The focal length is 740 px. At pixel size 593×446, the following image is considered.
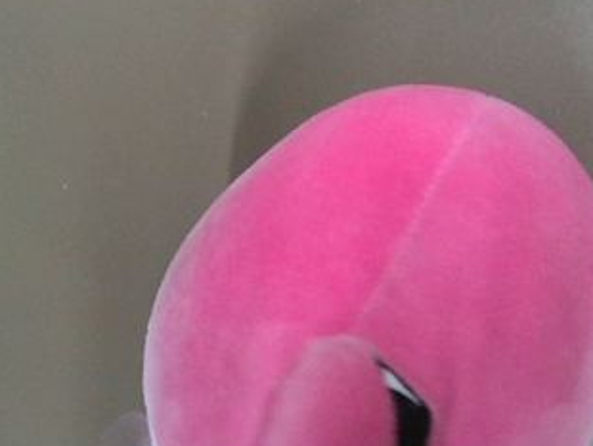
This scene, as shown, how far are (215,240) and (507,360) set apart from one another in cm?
8.4

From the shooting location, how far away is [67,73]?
0.338 m

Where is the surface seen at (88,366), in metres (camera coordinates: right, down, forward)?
(-0.099, 0.070, 0.372)

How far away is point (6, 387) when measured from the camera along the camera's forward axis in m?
0.399

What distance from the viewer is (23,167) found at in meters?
0.360

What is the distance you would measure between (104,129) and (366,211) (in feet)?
0.602

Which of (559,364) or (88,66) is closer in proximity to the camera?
(559,364)

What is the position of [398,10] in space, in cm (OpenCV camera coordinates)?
(3.7, -7.6, 26.9)

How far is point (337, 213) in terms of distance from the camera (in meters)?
0.188

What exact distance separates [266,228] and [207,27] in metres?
0.141

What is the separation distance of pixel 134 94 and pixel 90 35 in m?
0.031

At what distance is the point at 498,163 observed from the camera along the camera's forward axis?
19.0cm

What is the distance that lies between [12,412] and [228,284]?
265 mm

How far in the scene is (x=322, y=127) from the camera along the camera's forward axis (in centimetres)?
21.4

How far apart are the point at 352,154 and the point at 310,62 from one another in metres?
0.099

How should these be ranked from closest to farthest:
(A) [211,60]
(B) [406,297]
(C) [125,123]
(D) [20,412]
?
(B) [406,297] → (A) [211,60] → (C) [125,123] → (D) [20,412]

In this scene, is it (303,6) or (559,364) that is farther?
(303,6)

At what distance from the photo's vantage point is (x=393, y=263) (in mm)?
177

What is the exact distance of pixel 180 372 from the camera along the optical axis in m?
0.190

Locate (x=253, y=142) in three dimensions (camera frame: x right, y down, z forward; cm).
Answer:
(-1.6, -3.2, 30.6)

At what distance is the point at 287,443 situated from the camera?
128 mm

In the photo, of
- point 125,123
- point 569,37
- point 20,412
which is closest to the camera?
point 569,37

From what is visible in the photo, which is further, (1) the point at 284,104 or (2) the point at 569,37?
(1) the point at 284,104
